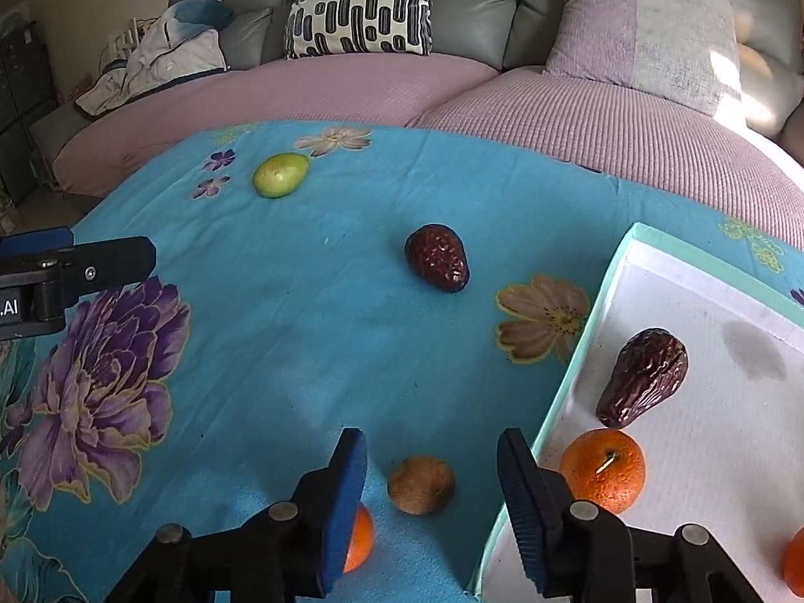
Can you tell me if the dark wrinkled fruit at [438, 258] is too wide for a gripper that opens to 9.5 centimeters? no
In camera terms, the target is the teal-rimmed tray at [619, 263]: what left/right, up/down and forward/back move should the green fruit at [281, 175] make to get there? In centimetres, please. 23.7 to the right, 9.6 down, 9.0 back
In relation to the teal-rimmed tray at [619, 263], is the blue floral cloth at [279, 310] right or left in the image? left
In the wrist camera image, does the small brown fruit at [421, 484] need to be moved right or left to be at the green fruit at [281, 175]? left
